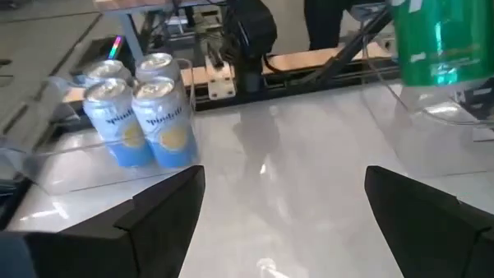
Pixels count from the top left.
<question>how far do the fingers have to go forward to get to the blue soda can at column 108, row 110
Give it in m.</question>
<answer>0.228 meters</answer>
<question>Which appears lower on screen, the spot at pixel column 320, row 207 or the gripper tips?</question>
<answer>the spot at pixel column 320, row 207</answer>
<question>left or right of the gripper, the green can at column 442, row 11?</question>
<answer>right</answer>
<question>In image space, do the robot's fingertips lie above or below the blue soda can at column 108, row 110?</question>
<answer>below</answer>
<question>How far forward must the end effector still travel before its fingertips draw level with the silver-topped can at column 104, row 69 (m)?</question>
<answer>0.302 meters</answer>
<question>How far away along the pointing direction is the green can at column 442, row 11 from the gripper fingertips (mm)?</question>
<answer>100 millimeters</answer>
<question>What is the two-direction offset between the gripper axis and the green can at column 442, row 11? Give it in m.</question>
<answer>right: 0.110 meters and up: 0.072 meters</answer>
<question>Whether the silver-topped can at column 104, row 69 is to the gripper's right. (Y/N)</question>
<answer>N</answer>
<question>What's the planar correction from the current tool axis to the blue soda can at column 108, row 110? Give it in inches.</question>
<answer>left: 8.2 inches and down: 1.3 inches</answer>
